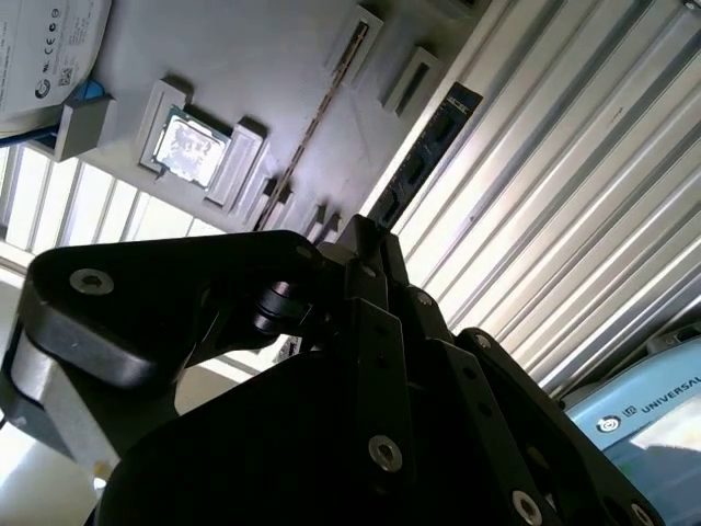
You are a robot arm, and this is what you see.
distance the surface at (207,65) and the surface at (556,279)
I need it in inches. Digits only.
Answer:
10.5
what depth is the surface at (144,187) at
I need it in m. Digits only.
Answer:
0.273
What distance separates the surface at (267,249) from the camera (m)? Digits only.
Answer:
0.104
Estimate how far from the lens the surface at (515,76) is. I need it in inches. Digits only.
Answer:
9.6
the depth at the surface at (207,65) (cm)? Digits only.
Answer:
23.7
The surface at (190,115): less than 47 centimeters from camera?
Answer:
yes
